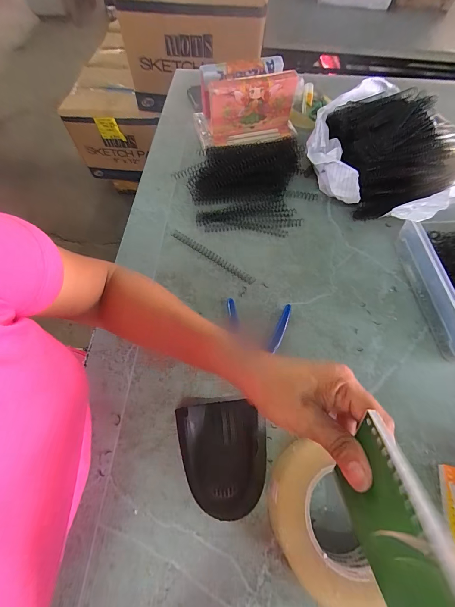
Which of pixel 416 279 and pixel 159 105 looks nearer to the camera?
pixel 416 279

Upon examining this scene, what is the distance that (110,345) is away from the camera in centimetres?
38.2

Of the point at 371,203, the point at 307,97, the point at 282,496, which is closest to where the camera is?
the point at 282,496

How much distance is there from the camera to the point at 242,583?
0.974ft

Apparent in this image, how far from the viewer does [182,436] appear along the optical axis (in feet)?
1.060

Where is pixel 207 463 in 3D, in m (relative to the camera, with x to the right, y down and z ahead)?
(-0.023, 0.165, 0.316)

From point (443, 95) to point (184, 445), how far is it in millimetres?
931

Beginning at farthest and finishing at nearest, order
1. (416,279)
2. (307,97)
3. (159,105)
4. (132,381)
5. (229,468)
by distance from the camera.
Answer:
(159,105) > (307,97) > (416,279) > (132,381) > (229,468)

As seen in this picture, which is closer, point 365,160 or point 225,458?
point 225,458

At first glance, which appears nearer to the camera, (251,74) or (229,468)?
(229,468)

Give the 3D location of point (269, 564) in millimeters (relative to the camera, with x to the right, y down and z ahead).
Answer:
(40, 250, 303)

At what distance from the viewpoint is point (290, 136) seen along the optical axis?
560mm

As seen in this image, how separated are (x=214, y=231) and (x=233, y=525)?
1.236 ft

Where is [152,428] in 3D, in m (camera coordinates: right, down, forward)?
(-0.089, 0.144, 0.346)

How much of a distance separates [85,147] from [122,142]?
0.265m

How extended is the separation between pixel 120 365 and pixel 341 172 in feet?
1.426

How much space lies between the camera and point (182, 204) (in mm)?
490

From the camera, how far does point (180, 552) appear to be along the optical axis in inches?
11.97

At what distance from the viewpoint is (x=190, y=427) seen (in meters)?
0.320

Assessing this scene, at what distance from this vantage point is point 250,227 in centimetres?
47.1

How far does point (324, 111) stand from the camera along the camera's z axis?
0.459 meters

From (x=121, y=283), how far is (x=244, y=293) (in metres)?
0.182

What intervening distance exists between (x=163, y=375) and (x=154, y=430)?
0.062 m
